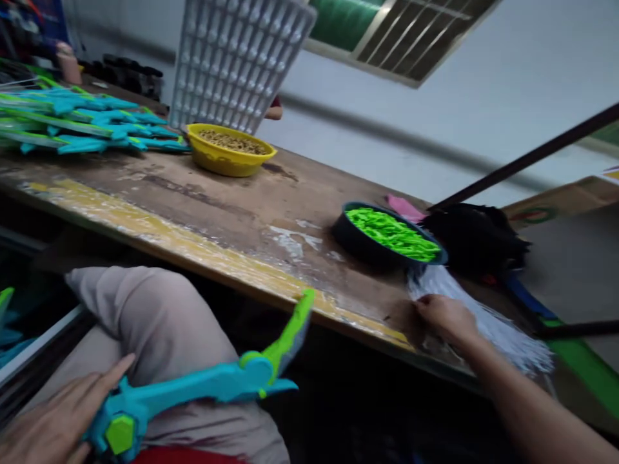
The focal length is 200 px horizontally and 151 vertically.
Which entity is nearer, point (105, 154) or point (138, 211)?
point (138, 211)

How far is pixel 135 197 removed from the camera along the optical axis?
35.5 cm

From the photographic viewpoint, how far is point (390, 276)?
0.622 metres

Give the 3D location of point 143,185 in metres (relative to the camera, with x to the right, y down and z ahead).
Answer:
(-0.401, -0.158, 0.396)

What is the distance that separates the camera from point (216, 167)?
587mm

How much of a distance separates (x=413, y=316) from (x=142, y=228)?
2.013 feet

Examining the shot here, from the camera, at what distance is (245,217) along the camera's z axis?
0.504 metres

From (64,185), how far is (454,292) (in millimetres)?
964

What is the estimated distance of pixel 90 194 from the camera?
0.292 m

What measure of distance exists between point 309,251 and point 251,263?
6.85 inches

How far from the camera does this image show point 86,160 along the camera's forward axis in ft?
1.151

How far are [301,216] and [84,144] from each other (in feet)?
2.040

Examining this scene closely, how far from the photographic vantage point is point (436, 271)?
693 millimetres

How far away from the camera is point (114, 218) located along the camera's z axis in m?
0.289

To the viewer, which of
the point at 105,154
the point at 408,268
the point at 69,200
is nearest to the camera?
the point at 69,200

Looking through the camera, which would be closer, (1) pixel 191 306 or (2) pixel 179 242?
(1) pixel 191 306

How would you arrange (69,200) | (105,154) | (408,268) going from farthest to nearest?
1. (408,268)
2. (105,154)
3. (69,200)

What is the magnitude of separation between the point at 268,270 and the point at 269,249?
0.072 meters

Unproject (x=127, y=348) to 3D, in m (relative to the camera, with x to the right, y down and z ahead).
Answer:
(-0.260, 0.235, 0.228)

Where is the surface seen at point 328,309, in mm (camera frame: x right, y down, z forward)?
(31, 192, 412)

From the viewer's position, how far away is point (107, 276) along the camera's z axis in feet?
0.877

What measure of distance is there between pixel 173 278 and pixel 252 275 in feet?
0.469

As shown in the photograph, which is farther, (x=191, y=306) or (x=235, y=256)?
(x=235, y=256)
